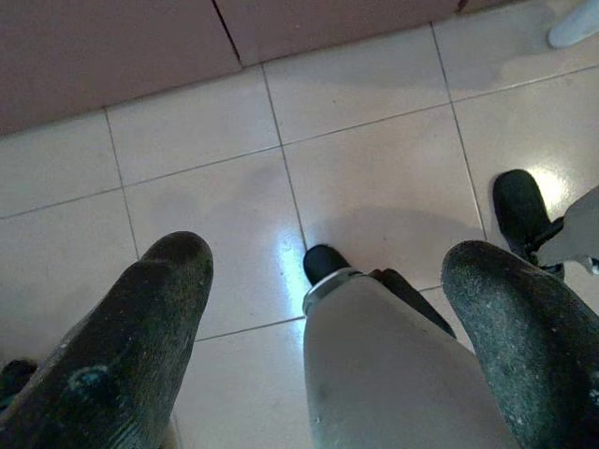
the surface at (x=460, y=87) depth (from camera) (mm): 629
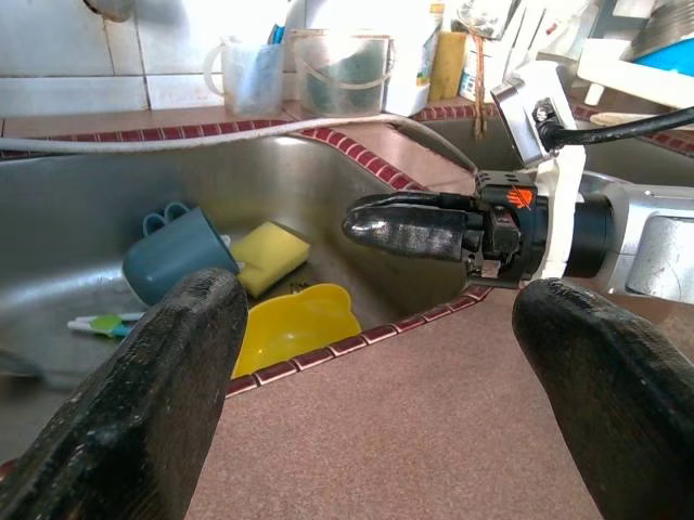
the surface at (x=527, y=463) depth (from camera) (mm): 179
